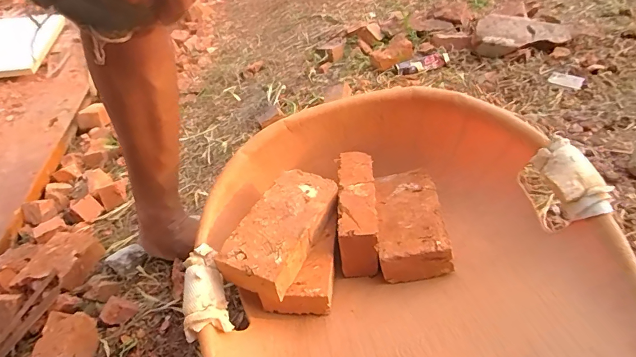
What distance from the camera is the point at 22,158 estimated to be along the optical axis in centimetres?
84.3

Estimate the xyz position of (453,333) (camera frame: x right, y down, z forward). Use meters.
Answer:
(0.134, 0.153, 0.385)

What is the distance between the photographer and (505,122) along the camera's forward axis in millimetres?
483

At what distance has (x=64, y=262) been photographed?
0.617m

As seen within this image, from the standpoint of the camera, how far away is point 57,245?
0.648m

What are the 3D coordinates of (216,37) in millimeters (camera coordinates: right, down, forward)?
(-312, -431, 1195)

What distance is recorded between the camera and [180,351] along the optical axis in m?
0.511

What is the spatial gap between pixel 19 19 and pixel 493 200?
157.7cm

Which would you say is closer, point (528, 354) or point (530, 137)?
point (528, 354)

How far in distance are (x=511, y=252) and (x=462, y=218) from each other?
8.2 cm

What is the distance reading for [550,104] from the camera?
677 millimetres

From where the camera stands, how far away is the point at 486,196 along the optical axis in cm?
50.9

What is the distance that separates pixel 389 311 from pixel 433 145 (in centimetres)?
25.0

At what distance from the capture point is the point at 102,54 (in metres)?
0.412

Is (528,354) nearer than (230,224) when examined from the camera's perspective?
Yes

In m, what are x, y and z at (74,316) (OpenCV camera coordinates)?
(-0.339, 0.192, 0.542)

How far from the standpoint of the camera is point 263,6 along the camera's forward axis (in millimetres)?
1308

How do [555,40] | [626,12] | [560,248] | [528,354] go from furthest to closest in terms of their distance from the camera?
[626,12], [555,40], [560,248], [528,354]

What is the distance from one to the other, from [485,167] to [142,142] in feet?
1.443

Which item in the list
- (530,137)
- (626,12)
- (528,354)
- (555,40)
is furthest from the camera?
(626,12)

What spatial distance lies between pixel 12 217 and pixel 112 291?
31.3 centimetres

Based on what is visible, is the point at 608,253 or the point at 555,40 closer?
the point at 608,253

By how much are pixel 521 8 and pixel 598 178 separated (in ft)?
1.919
